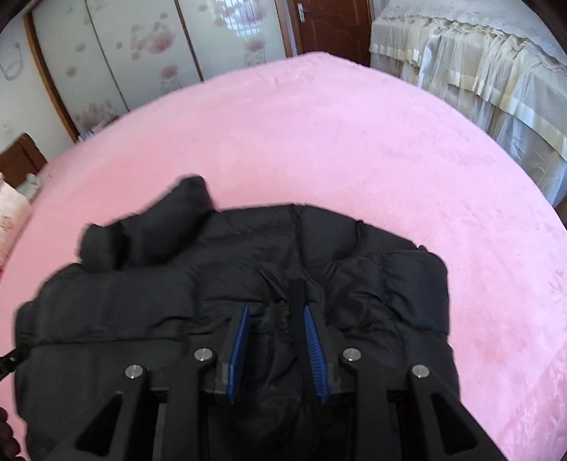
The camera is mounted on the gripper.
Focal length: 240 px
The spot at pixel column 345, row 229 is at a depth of 7.5 inches.
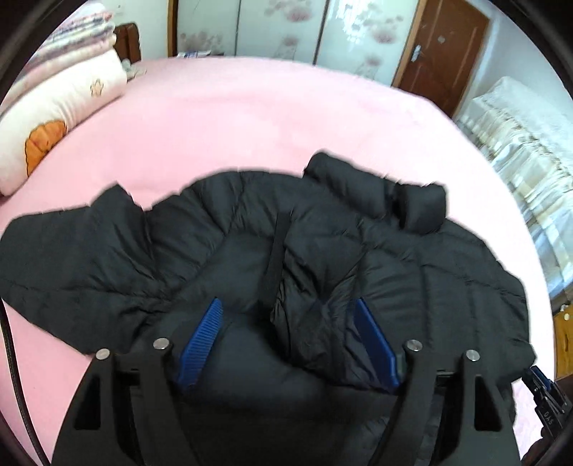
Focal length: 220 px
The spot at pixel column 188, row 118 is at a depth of 16.1 inches.
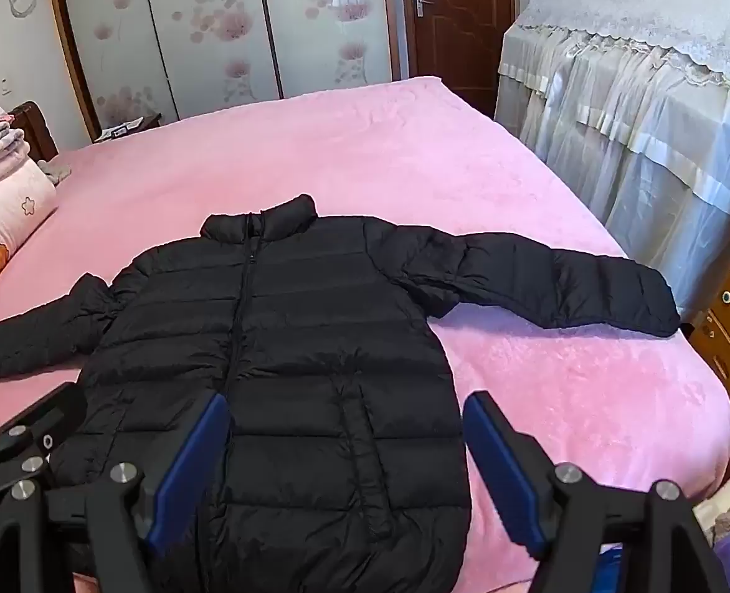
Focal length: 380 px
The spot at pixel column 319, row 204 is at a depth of 29.6 inches.
